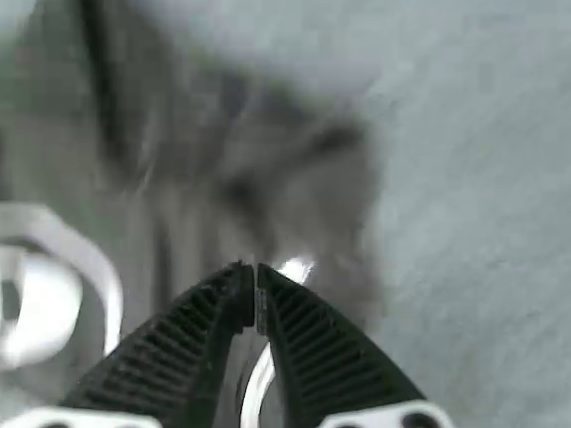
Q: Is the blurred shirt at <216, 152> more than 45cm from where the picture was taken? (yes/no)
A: No
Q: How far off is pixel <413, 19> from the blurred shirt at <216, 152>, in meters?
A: About 0.087m
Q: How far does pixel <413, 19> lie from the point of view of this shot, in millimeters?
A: About 163mm
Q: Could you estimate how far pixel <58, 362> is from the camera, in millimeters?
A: About 212mm
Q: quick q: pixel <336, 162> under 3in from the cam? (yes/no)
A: No
